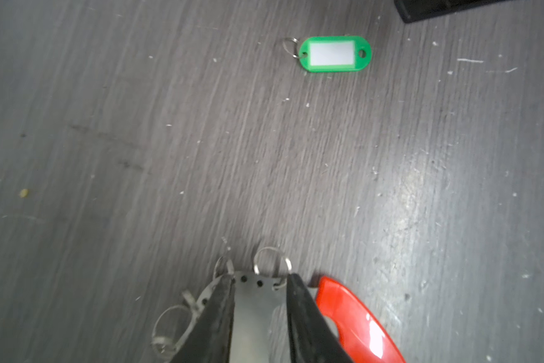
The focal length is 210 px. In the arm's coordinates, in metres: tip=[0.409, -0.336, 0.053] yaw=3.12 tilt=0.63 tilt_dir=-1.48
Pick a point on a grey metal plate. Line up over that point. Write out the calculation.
Grey metal plate: at (255, 300)
Spot straight below the gripper: (262, 265)
Offset right in the image: about -0.005 m
Offset up in the image: about -0.020 m
Image right, in the arm's axes = (cos(yaw), sin(yaw)) = (cos(3.12), sin(3.12)) = (-1.000, 0.022)
Image up, in the arm's axes = (-sin(yaw), cos(yaw)) = (-0.022, -1.000)
Move = offset right * image right + offset up * image up = -0.005 * (-1.000, 0.022) + (-0.020) * (-0.022, -1.000) = (0.005, 0.020) m
New position = tip + move = (0.409, -0.336) + (0.005, 0.020) = (0.414, -0.316) m
Distance to move = sqrt(0.005^2 + 0.020^2) = 0.021 m
Lined up before moving (within 0.02 m)? 0.021 >= 0.02, so no
